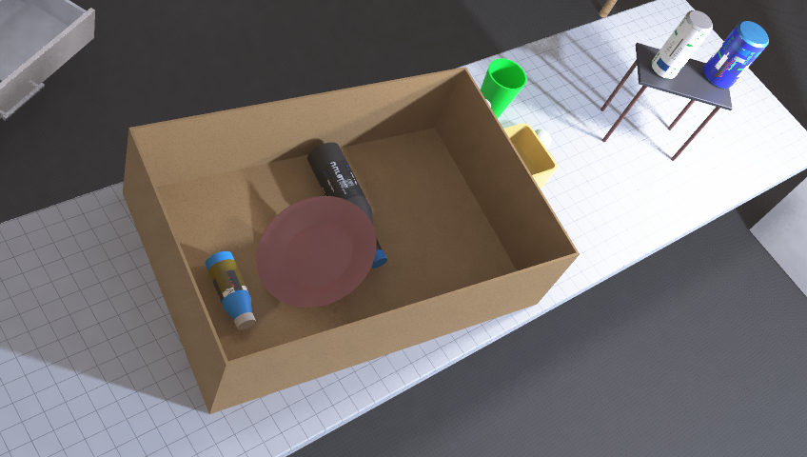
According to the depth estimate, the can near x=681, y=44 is 1.7 m from the camera.
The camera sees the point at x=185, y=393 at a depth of 1.4 m.
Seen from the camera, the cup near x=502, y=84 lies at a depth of 1.8 m.
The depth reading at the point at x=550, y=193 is 1.8 m.
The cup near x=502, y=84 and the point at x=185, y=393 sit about 0.9 m from each other.
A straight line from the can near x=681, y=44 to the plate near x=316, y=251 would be 0.8 m long.
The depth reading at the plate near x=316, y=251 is 1.5 m.
